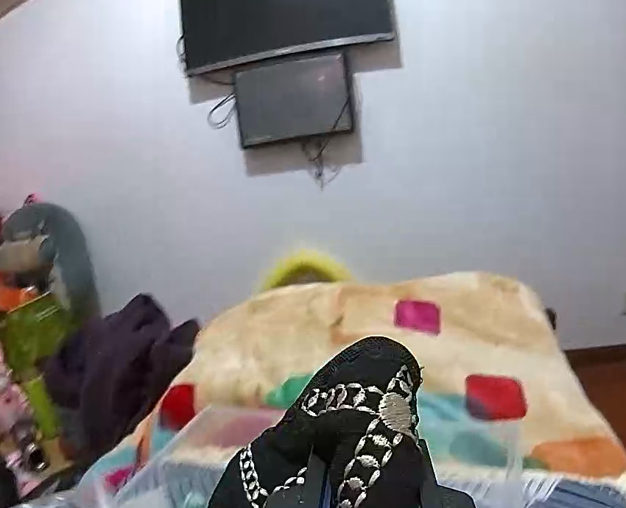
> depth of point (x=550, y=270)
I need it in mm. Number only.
1526
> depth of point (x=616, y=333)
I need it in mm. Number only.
1529
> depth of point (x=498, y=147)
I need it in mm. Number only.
1465
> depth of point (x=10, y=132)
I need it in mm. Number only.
1717
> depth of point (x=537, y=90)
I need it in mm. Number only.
1397
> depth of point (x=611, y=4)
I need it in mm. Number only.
1262
